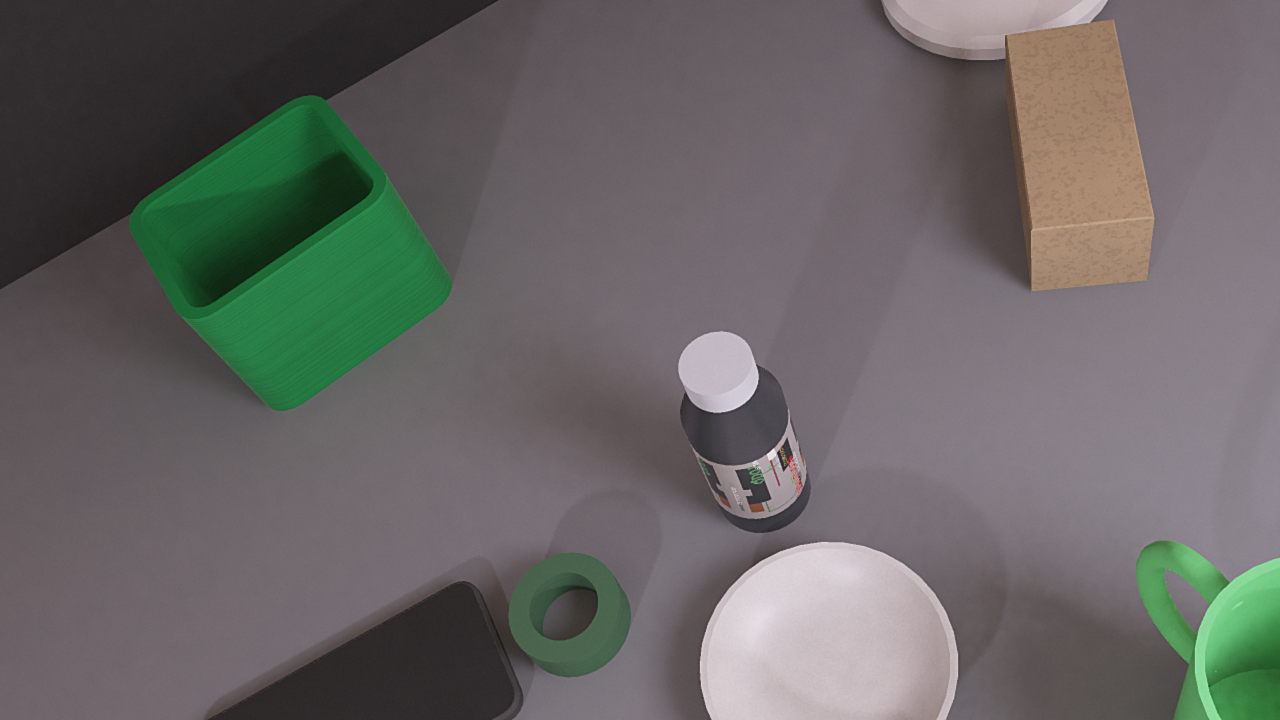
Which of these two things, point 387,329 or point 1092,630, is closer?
point 1092,630

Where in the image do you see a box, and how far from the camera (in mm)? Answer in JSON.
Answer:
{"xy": [1077, 158], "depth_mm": 578}

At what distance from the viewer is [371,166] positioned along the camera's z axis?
639mm

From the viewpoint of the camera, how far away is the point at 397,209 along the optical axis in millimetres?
640

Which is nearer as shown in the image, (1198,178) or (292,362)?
(1198,178)

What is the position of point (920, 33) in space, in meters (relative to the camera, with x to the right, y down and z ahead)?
(0.156, -0.182, 0.694)

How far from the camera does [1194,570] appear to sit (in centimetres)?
41.9

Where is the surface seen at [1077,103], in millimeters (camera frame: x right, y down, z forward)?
(209, -123, 595)

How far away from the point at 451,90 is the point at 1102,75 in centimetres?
39.5

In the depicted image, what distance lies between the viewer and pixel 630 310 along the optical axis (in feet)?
2.159

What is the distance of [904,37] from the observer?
70.9cm

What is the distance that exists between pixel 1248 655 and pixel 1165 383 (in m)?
0.137

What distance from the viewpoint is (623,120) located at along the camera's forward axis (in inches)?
29.04

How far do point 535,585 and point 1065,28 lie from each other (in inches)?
14.89

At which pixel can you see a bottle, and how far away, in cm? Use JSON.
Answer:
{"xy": [742, 434], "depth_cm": 50.2}

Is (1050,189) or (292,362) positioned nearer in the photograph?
(1050,189)

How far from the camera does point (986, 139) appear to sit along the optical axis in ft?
2.163

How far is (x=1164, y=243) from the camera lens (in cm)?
59.7

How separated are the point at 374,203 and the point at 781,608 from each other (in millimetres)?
282
